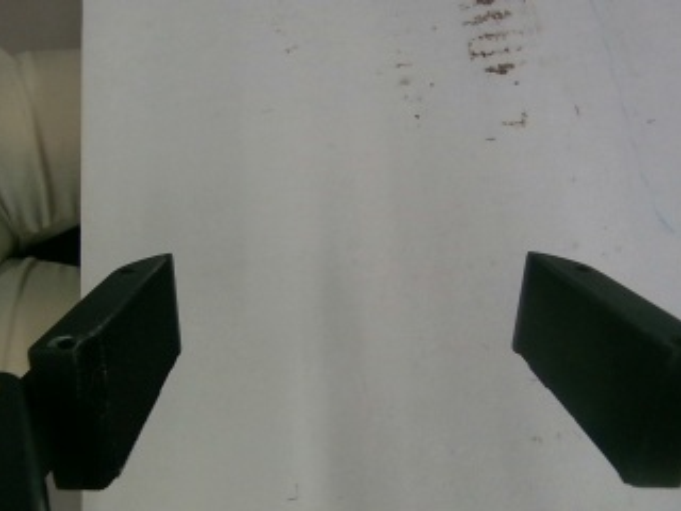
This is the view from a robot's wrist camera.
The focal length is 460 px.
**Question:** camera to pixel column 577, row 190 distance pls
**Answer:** Roughly 0.247 m.

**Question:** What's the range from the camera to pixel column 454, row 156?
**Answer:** Roughly 0.249 m.

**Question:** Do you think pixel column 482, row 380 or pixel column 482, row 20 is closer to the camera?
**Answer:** Pixel column 482, row 380.

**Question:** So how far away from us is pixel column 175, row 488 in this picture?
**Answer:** Roughly 0.206 m.

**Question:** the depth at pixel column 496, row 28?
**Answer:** Roughly 0.268 m.

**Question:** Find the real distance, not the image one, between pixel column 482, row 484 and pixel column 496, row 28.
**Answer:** Roughly 0.239 m.

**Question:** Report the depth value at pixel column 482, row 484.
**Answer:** Roughly 0.213 m.

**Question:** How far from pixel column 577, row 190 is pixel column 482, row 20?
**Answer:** Roughly 0.111 m.

